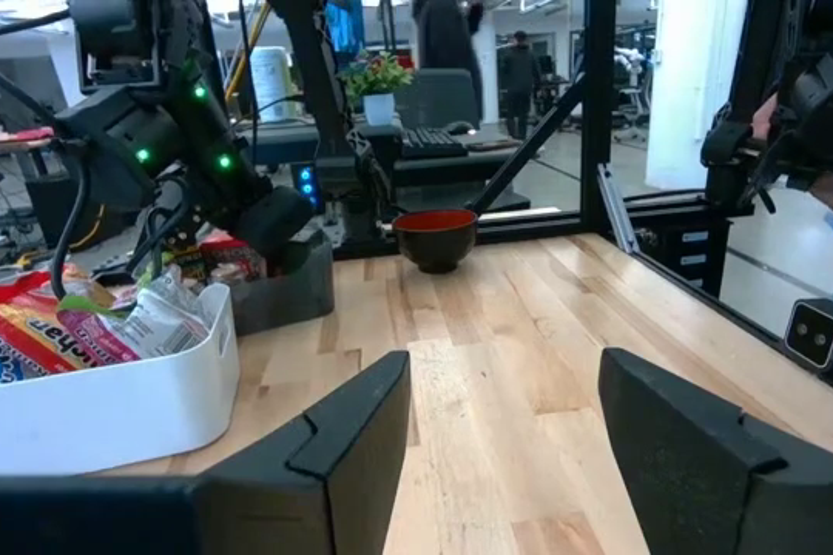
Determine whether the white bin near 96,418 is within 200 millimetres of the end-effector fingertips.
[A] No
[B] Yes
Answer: A
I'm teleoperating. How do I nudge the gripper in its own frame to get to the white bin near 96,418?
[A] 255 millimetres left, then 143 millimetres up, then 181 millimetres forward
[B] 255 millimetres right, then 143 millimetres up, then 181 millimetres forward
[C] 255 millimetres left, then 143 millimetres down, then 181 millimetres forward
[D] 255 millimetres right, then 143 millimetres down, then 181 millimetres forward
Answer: C
